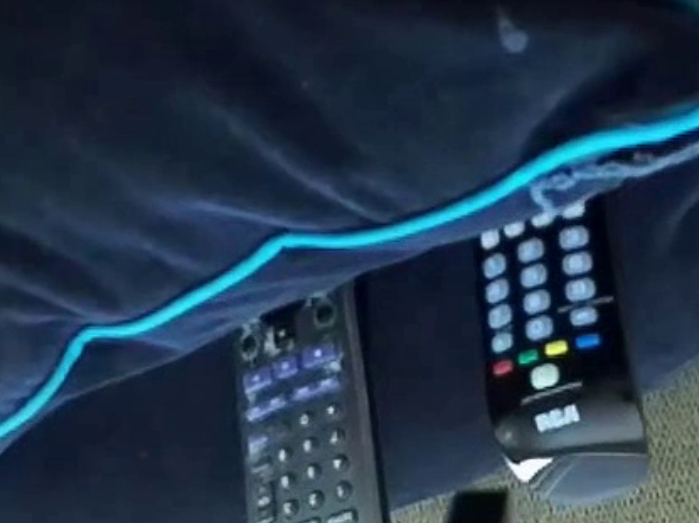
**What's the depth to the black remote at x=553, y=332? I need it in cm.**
35.4 cm, roughly.

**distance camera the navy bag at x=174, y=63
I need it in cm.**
Roughly 28.2 cm.

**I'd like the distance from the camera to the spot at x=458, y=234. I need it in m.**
0.296 m.

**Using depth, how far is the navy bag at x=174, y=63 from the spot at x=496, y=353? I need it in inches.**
Just about 5.3 in.

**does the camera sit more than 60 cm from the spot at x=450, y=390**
No

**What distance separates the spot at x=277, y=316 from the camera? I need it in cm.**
The depth is 43.2 cm.

